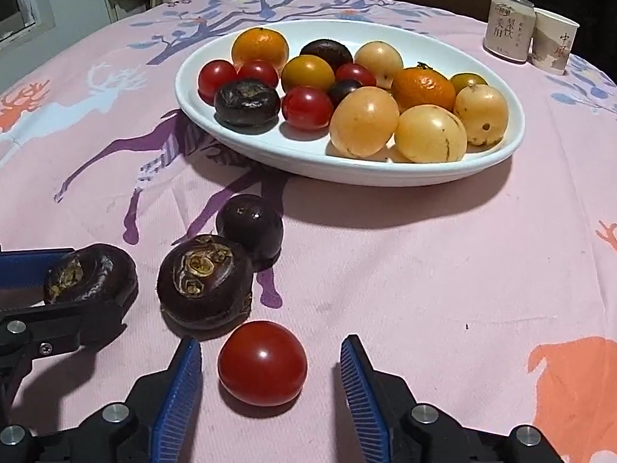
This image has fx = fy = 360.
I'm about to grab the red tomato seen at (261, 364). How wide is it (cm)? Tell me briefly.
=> About 3.0 centimeters across.
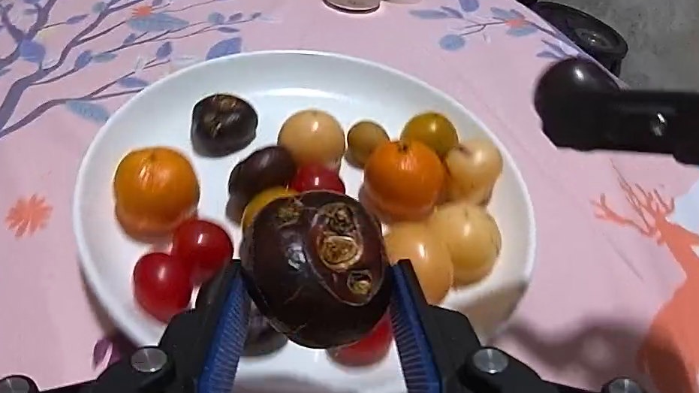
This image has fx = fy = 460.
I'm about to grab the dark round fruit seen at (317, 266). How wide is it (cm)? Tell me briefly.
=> About 3.4 centimeters across.
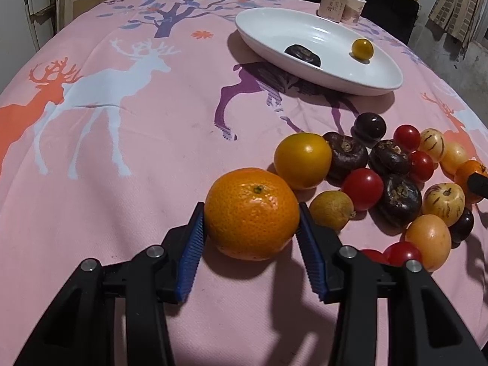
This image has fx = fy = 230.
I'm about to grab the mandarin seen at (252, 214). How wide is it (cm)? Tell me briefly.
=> About 4.5 centimeters across.
